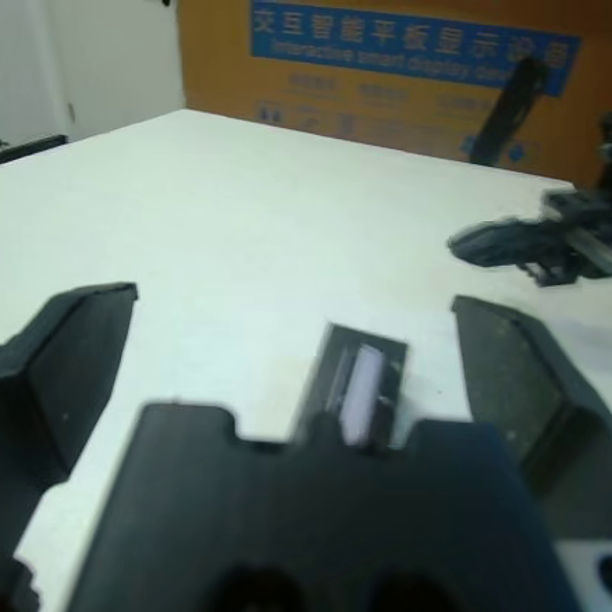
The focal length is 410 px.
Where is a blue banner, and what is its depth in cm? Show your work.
Position in the image: (412, 54)
Opposite edges: (251, 25), (572, 66)
Apparent span = √((572 - 251)² + (66 - 25)²) = 324 px
Physical span ≈ 123.0 cm
Depth = focal length × physical span / apparent span = 410 × 123.0 / 324 = 155.6 cm
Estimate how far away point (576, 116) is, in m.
1.616
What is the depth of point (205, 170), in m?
0.656
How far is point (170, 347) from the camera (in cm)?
32.7
